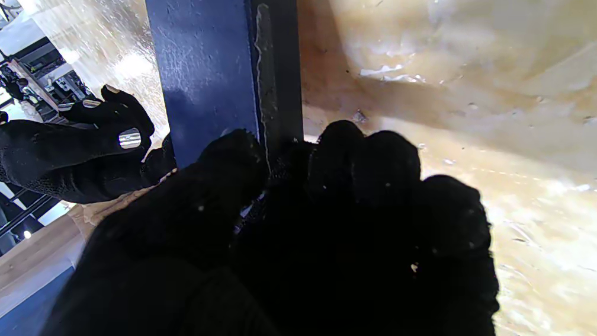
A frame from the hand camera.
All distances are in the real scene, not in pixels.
range the point at (333, 161) to the point at (318, 81)	3.7 inches
the point at (333, 161) camera depth	4.3 inches
sensor-to-point at (203, 136) distance	6.6 inches
